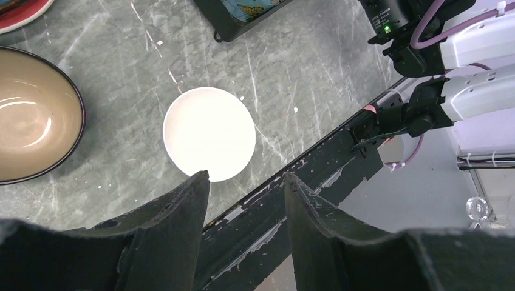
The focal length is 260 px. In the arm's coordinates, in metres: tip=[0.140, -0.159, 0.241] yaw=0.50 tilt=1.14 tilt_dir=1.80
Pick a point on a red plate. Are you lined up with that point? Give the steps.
Red plate: pixel (15, 18)
Where the gripper would land if it went straight down: (165, 187)
Gap right in the picture ≈ -0.168 m
Gap up in the picture ≈ 0.167 m
Picture right, in the arm's axes = (cos(yaw), sin(yaw)) = (cos(0.50), sin(0.50)) = (0.878, 0.479)
Picture up, in the arm's axes = (-sin(yaw), cos(yaw)) = (-0.479, 0.878)
Move = gap right × picture right + gap up × picture up = -0.168 × (0.878, 0.479) + 0.167 × (-0.479, 0.878) = (-0.227, 0.066) m
New position = tip + move = (0.140, -0.159) + (-0.227, 0.066) = (-0.087, -0.093) m
Length of the move = √((-0.227)² + 0.066²) = 0.236 m
Lined up (within 0.02 m)? 0.236 ≥ 0.02, so no
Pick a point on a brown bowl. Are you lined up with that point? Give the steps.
Brown bowl: pixel (42, 104)
Where the gripper would land if it went straight down: (165, 187)
Gap right in the picture ≈ -0.139 m
Gap up in the picture ≈ 0.085 m
Picture right, in the arm's axes = (cos(yaw), sin(yaw)) = (cos(0.50), sin(0.50)) = (0.878, 0.479)
Picture up, in the arm's axes = (-sin(yaw), cos(yaw)) = (-0.479, 0.878)
Move = gap right × picture right + gap up × picture up = -0.139 × (0.878, 0.479) + 0.085 × (-0.479, 0.878) = (-0.163, 0.008) m
New position = tip + move = (0.140, -0.159) + (-0.163, 0.008) = (-0.023, -0.151) m
Length of the move = √((-0.163)² + 0.008²) = 0.163 m
Lined up (within 0.02 m)? 0.163 ≥ 0.02, so no
